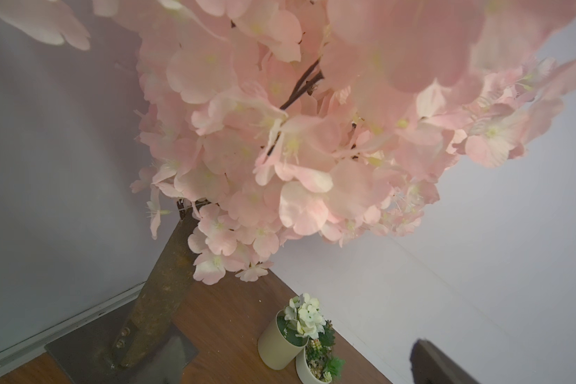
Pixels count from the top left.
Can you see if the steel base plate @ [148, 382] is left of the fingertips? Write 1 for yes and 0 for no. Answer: 1
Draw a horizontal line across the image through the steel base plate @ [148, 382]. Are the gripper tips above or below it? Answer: above
